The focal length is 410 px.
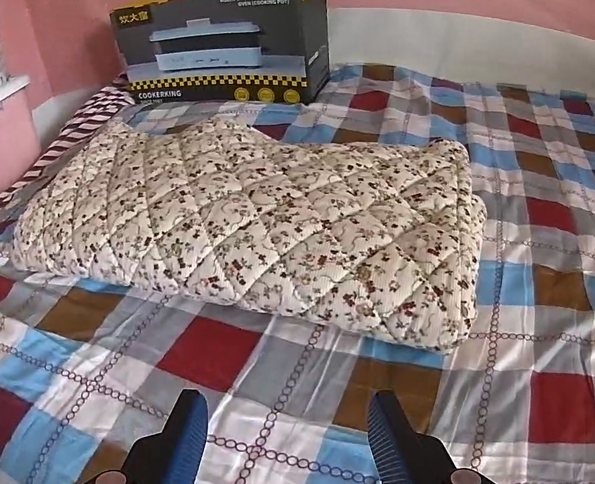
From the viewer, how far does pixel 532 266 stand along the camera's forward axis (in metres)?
0.406

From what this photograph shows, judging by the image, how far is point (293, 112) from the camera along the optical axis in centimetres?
74.9

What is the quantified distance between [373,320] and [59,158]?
0.735m

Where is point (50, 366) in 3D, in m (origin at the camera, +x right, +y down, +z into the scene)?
(-0.232, 0.110, 0.325)

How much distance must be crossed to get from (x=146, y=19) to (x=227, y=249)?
2.201ft

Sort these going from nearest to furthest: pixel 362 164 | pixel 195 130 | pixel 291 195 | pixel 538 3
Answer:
pixel 291 195
pixel 362 164
pixel 195 130
pixel 538 3

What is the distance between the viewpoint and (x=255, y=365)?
1.077 ft

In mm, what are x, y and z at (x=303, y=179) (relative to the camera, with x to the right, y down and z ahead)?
(6, -60, 390)

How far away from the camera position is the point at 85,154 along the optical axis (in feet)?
1.683

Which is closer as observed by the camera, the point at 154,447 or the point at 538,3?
the point at 154,447

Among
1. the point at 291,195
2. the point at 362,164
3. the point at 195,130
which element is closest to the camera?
the point at 291,195

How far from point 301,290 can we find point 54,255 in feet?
0.898

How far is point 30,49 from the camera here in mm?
1052

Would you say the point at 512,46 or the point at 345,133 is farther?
the point at 512,46

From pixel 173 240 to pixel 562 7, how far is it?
0.905 m

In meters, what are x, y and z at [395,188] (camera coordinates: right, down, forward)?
(0.095, -0.053, 0.393)

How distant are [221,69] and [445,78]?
493 millimetres

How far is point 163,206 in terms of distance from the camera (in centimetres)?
37.1

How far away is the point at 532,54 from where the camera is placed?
745 mm

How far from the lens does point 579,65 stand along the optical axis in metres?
0.711

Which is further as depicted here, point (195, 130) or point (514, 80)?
point (514, 80)

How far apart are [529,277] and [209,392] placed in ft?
1.111

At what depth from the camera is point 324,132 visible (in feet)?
2.246
